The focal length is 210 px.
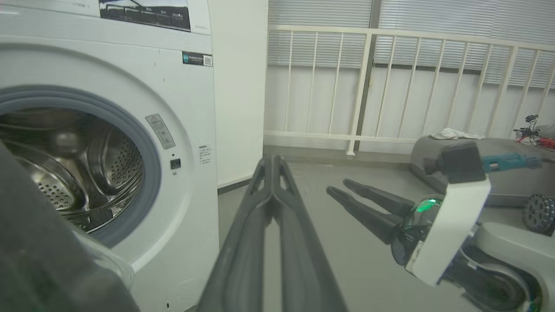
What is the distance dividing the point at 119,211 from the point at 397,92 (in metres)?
1.813

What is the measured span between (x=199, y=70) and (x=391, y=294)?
901 millimetres

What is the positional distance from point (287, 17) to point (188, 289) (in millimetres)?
1724

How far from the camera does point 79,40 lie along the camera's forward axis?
1.078 feet

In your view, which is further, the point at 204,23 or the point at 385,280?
the point at 385,280

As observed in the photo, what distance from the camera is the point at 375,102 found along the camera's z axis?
1.670 meters

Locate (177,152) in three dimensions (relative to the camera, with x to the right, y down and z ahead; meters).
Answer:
(-0.229, 0.007, 0.495)

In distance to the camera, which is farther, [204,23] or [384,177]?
[384,177]

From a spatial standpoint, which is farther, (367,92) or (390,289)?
(367,92)

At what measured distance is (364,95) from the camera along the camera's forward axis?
1638mm

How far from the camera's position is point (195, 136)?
19.50 inches

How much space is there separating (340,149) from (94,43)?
1794mm

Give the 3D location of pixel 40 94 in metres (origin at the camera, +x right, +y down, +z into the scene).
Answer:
(-0.375, -0.088, 0.321)

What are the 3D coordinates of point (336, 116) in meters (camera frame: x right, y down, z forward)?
(0.500, -0.275, 1.767)

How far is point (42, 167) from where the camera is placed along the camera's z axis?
573 millimetres

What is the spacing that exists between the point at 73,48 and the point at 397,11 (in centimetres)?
183.2

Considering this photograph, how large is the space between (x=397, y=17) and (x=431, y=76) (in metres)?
0.491

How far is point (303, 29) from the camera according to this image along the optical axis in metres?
1.543

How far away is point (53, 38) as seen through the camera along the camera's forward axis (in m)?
0.307

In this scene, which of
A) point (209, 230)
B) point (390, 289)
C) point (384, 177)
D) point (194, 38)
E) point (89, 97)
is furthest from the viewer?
point (384, 177)

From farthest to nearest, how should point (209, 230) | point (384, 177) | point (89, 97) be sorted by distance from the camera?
point (384, 177), point (209, 230), point (89, 97)

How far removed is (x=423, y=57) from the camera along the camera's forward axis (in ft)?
4.925

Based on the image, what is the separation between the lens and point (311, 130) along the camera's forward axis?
1.855 metres
